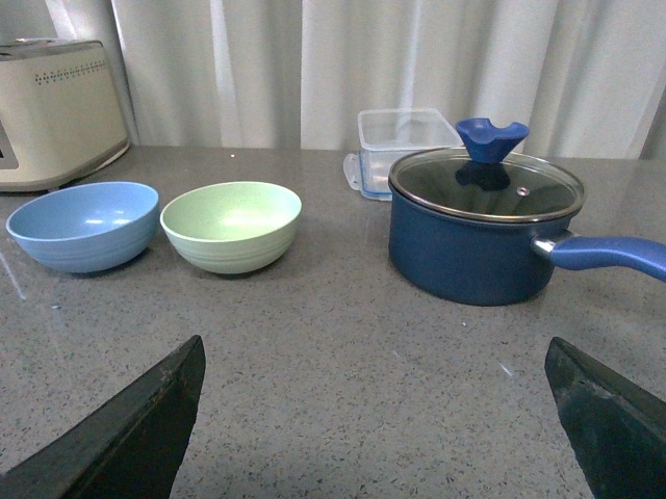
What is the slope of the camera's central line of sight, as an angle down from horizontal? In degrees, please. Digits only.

30

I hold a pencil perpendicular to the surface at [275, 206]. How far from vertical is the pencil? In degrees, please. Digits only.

72

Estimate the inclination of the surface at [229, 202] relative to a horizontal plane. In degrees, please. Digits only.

68

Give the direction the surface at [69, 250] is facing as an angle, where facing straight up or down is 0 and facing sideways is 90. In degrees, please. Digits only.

76

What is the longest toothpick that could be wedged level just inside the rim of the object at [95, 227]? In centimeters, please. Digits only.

12.9

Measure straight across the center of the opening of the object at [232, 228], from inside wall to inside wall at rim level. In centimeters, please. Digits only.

12.8

